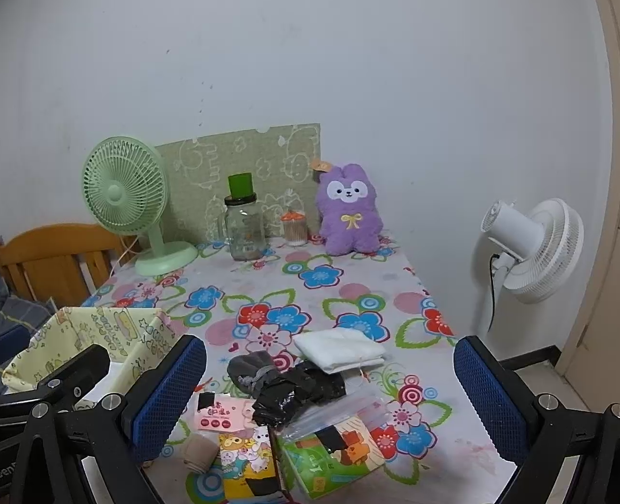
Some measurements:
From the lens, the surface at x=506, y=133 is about 65.7 centimetres away.
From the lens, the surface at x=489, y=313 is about 86.7 centimetres away.
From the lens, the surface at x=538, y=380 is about 94.1 centimetres away.
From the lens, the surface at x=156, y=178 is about 52.6 centimetres away.
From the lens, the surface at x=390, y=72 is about 61.8 centimetres away.
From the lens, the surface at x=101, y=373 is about 12.5 centimetres away.
